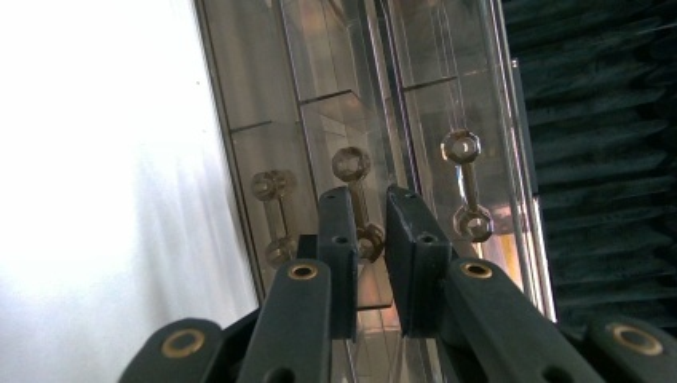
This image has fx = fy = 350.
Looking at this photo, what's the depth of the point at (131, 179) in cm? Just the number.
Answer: 9
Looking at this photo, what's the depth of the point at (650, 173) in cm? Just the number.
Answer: 175
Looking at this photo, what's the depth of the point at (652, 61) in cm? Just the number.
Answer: 171
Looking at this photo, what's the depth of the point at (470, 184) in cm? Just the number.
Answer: 11
